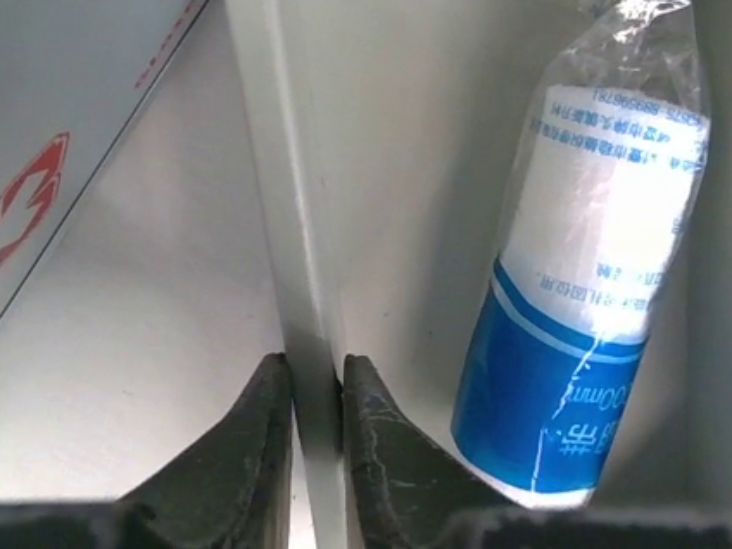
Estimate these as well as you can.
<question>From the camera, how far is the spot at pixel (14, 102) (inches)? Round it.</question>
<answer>The camera is 3 in from the spot at pixel (14, 102).</answer>
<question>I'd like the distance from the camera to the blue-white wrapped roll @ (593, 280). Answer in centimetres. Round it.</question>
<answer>I'd say 13 cm.</answer>
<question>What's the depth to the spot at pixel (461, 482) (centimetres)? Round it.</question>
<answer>I'd estimate 8 cm.</answer>
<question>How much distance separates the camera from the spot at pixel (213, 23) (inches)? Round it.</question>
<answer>Depth: 6 in.</answer>
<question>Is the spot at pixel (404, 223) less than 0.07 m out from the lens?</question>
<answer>nope</answer>
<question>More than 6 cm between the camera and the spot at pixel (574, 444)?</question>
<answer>yep</answer>
